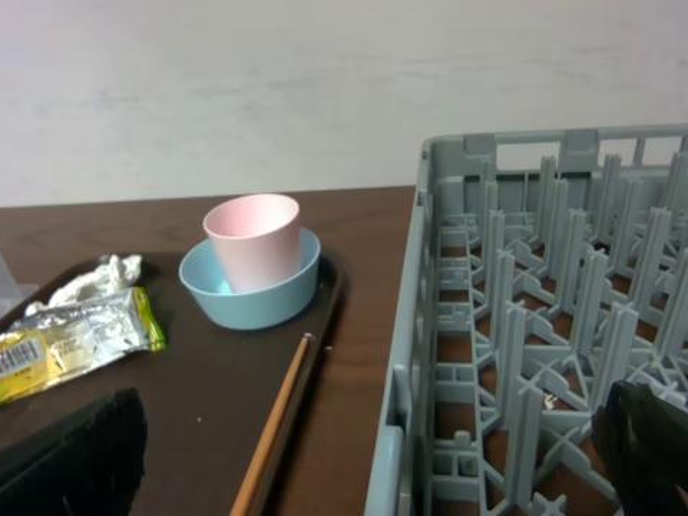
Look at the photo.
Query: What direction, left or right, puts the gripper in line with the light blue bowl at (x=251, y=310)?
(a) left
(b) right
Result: (a) left
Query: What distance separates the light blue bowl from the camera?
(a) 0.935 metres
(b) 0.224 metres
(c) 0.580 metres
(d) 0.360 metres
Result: (d) 0.360 metres
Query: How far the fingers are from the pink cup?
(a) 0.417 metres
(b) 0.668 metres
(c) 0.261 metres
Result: (c) 0.261 metres
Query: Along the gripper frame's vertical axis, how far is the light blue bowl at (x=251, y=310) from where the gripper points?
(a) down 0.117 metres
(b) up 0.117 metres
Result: (a) down 0.117 metres
